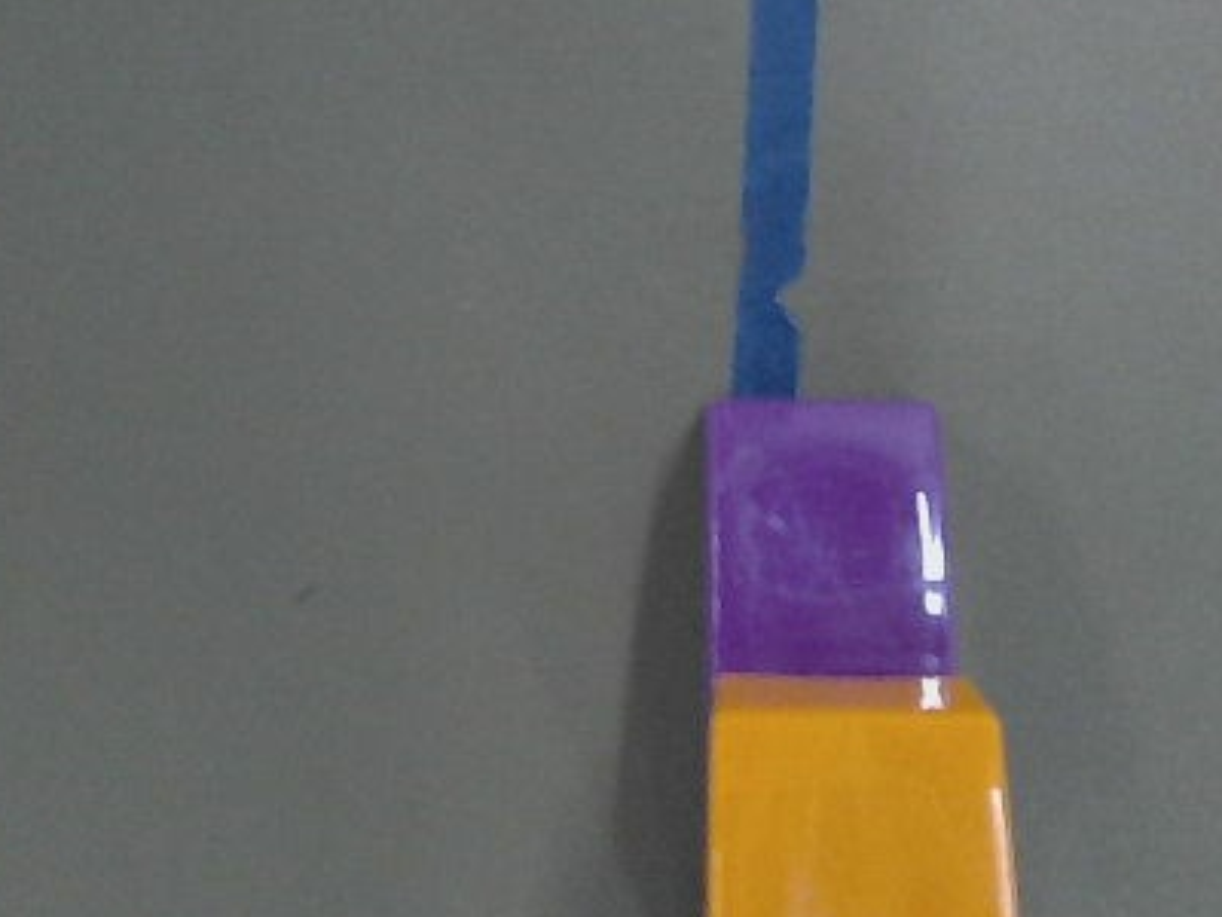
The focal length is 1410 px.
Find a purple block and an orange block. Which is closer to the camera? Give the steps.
Purple block: pixel (823, 490), depth ≈ 18.6 cm
Orange block: pixel (856, 832), depth ≈ 14.7 cm
Compare the depths: 14.7 < 18.6
Closer: orange block
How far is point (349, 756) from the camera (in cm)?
20.4
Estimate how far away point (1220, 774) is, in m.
0.209
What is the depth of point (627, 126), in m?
0.208
